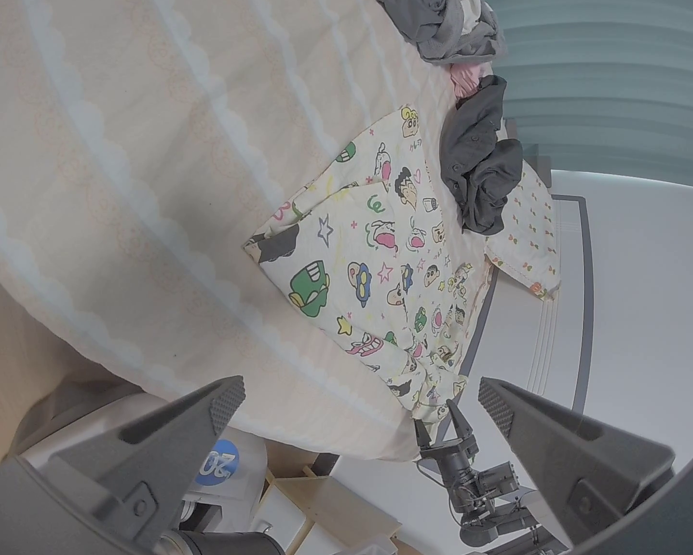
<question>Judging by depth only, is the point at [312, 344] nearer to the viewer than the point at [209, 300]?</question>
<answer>No.</answer>
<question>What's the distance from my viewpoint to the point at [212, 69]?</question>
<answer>About 123mm.</answer>
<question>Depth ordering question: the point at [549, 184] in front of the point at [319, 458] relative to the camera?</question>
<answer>No.</answer>
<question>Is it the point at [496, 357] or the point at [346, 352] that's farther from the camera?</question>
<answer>The point at [496, 357].</answer>
